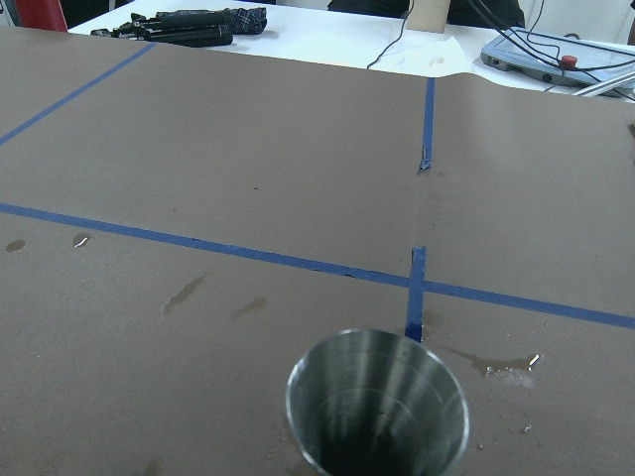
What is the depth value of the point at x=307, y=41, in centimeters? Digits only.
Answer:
103.8
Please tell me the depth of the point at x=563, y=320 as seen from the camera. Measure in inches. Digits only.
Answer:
11.9
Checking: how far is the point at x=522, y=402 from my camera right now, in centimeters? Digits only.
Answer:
25.4
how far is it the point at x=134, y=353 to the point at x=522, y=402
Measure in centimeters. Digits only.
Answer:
22.1
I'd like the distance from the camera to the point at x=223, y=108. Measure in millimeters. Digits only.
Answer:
522
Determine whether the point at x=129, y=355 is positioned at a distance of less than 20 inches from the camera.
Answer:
Yep
